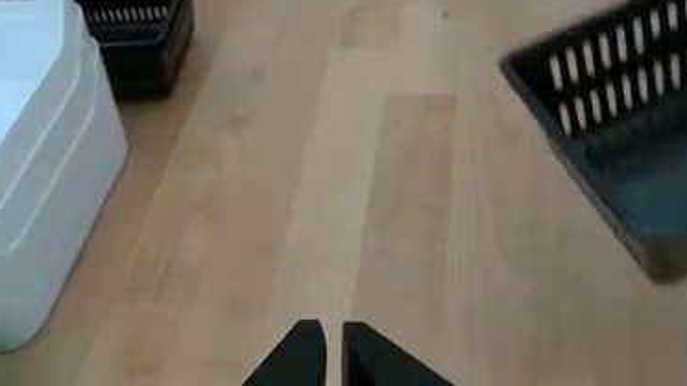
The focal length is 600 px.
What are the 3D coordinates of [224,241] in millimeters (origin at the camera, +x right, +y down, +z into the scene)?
(-74, 30, 362)

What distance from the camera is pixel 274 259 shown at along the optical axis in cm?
35.1

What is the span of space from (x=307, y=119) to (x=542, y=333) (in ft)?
0.694

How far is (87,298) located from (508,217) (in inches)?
9.98

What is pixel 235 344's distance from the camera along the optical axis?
12.44 inches

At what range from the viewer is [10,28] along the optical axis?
14.74 inches

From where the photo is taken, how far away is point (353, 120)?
0.422 meters

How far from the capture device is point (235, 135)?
1.384 feet

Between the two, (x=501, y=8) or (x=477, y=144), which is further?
(x=501, y=8)

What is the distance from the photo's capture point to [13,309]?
0.979 ft

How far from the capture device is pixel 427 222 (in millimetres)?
361

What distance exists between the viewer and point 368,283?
1.105ft

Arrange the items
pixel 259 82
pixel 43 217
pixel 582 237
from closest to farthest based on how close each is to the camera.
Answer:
pixel 43 217, pixel 582 237, pixel 259 82

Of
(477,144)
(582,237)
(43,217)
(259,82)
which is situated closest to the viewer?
(43,217)

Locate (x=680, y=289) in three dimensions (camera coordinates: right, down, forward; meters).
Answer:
(0.172, 0.050, 0.323)

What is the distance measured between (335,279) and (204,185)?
11.7 cm

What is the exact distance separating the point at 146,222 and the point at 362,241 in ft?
0.459

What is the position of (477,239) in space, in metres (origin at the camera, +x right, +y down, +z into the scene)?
(0.075, 0.027, 0.351)

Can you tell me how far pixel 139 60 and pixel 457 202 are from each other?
23.5cm

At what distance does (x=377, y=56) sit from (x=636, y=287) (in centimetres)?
24.2

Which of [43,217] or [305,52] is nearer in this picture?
[43,217]

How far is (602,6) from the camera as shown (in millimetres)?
482

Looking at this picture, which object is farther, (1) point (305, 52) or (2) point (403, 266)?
(1) point (305, 52)
